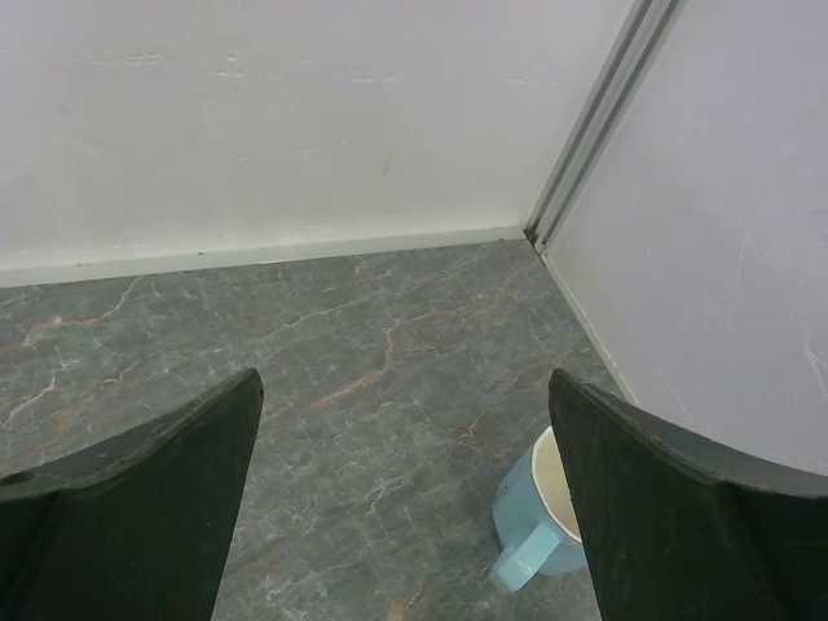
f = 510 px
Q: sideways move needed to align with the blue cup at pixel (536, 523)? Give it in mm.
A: 75 mm right
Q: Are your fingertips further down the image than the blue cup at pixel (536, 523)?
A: no
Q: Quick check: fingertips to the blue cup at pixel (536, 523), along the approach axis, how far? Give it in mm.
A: 16 mm
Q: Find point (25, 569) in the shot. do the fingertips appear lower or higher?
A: higher
